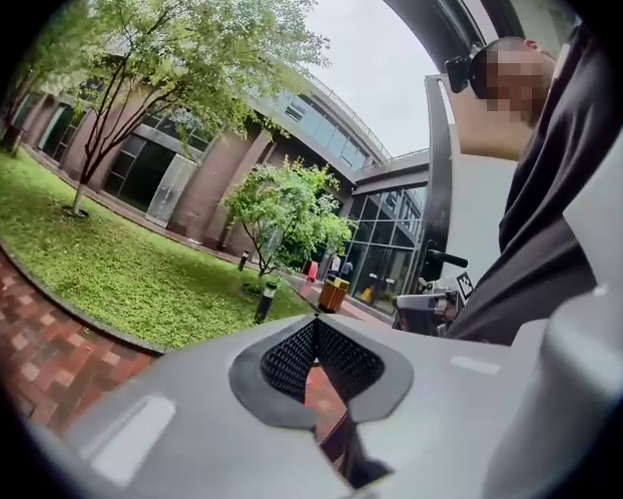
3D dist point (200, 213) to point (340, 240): 5.1 m
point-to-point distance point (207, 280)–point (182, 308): 1.1 m
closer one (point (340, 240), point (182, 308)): point (182, 308)
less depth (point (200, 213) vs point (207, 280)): point (207, 280)
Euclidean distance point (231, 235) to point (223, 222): 0.6 m
